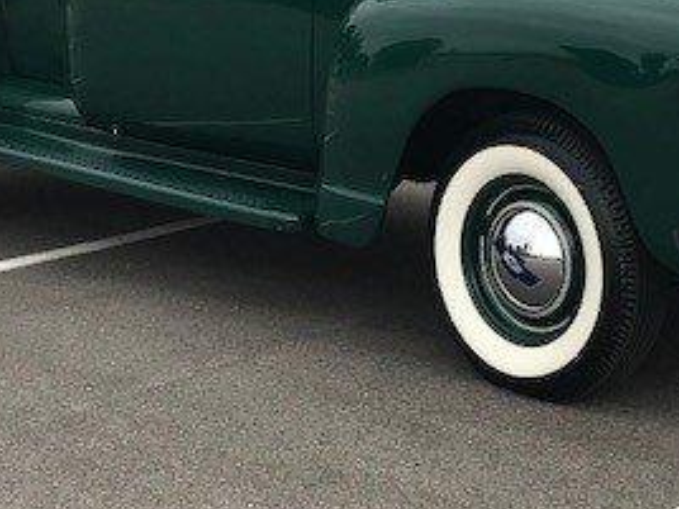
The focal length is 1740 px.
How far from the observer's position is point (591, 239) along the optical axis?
179 inches

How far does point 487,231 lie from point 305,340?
32.6 inches

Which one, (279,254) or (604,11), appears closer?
(604,11)

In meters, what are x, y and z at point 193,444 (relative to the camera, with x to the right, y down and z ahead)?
(-0.37, 0.48, 4.52)

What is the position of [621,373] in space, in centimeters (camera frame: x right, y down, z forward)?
(76, 32, 467)

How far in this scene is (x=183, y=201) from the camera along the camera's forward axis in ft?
18.3

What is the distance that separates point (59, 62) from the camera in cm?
630

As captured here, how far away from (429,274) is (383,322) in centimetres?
65

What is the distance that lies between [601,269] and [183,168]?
1804 mm

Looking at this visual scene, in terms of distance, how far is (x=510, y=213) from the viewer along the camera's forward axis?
4.79 metres

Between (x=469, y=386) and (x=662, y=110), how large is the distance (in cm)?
109

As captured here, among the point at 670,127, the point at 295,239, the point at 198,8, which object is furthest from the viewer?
the point at 295,239

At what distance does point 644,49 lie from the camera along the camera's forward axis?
4.32 meters

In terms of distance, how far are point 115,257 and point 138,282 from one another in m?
0.39

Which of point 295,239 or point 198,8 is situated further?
point 295,239

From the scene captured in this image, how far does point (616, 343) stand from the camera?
458 centimetres

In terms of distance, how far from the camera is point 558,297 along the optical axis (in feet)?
15.5

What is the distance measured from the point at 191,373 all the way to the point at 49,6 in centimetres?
181

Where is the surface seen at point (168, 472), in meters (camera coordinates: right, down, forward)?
(-0.41, 0.53, 4.33)

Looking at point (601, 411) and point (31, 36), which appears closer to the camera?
point (601, 411)

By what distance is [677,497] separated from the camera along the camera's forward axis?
4.13m

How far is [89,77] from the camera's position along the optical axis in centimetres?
601

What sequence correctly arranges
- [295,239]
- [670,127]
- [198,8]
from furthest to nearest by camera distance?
[295,239] → [198,8] → [670,127]
